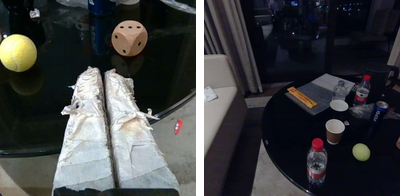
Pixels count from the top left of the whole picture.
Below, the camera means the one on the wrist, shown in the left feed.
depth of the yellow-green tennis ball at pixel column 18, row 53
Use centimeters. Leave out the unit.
39.6

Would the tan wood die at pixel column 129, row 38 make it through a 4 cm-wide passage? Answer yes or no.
no

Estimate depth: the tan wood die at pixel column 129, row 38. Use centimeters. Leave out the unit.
41.5

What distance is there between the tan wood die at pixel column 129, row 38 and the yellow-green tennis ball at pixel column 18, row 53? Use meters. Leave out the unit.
0.196

